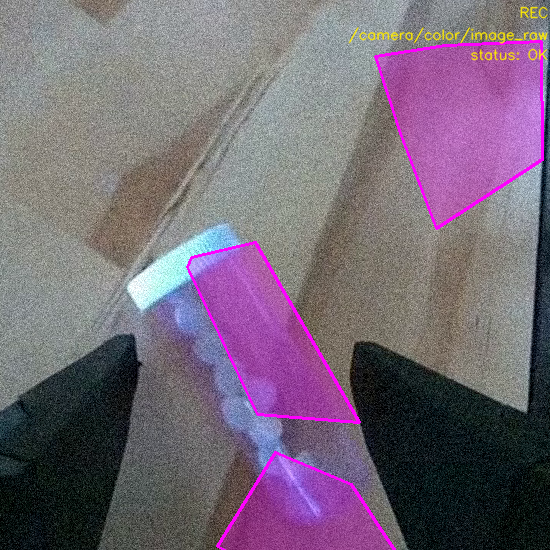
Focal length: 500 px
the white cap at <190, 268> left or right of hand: left
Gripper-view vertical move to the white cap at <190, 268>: up
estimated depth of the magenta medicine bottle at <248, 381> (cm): 11
